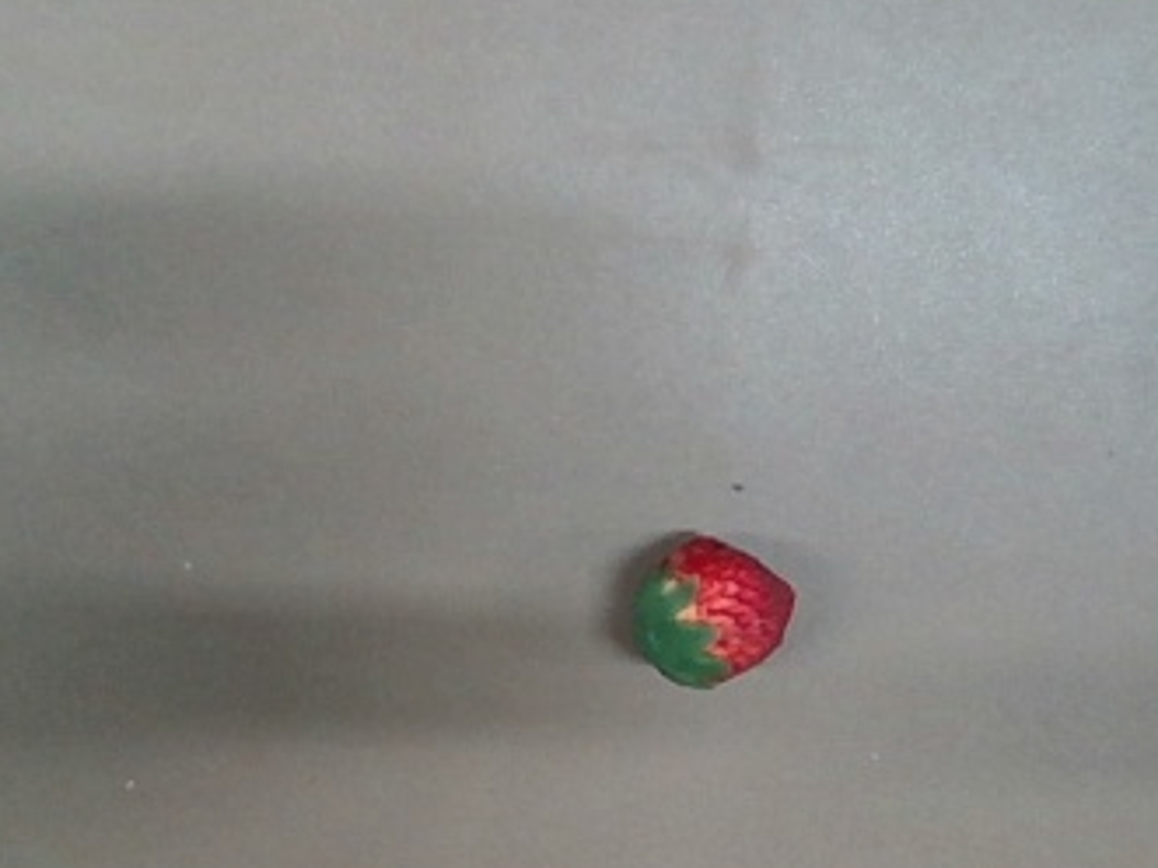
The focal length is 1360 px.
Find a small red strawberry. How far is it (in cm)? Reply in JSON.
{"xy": [715, 607], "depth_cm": 29.1}
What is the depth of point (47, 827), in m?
0.32
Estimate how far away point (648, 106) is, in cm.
28.9
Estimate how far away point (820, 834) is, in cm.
33.0
